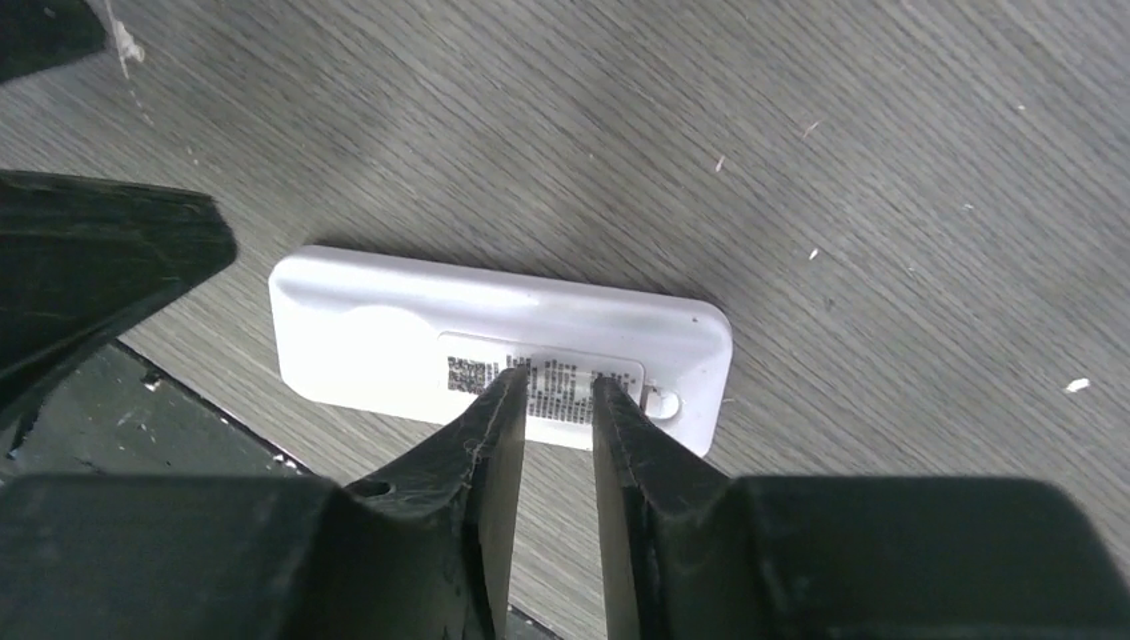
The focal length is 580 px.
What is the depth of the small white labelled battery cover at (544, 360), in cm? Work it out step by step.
True size ~ 12.9 cm
Endpoints: (274, 322), (724, 386)
Apparent size = sqrt((724 - 274)**2 + (386 - 322)**2) = 455 px
Depth = focal length * true size / apparent size = 580 * 12.9 / 455 = 16.4 cm
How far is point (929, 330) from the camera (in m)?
0.15
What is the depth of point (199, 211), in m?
0.11
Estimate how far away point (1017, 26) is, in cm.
12.5
